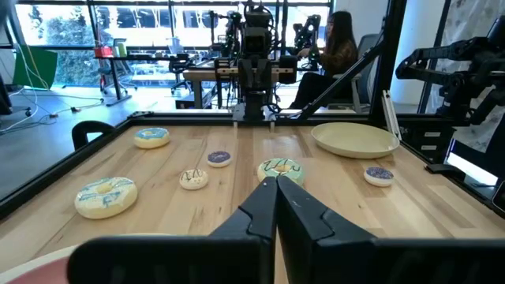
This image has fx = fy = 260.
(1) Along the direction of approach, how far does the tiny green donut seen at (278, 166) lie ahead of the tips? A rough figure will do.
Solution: approx. 32cm
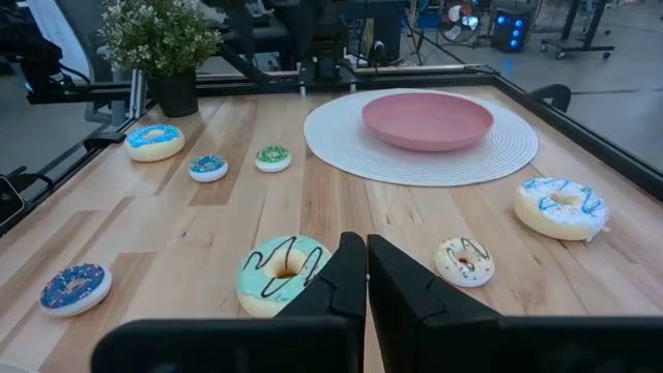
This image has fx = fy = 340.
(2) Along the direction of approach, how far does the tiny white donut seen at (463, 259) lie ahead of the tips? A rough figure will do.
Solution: approx. 15cm
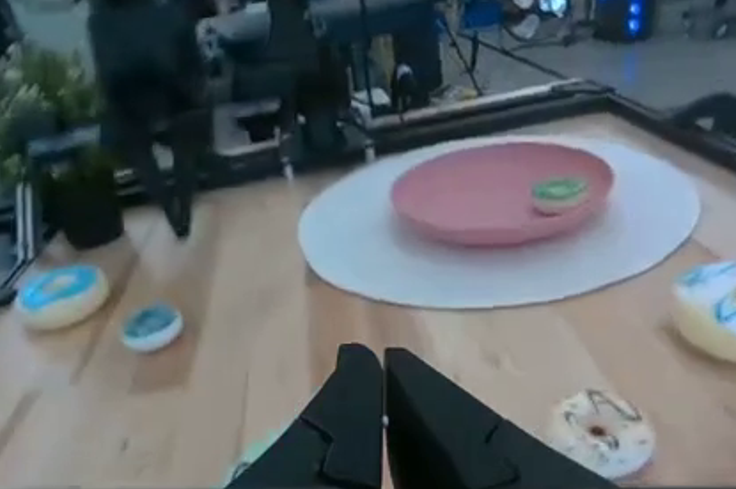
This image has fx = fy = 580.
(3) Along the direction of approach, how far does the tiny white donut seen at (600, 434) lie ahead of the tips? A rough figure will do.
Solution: approx. 14cm
